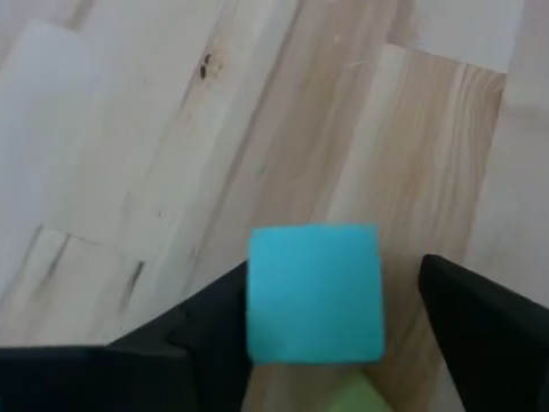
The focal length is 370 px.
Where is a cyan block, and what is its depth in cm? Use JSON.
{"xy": [313, 280], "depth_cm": 8.0}
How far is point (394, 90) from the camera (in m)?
0.124
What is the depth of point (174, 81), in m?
0.129
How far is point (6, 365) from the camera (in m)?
0.036
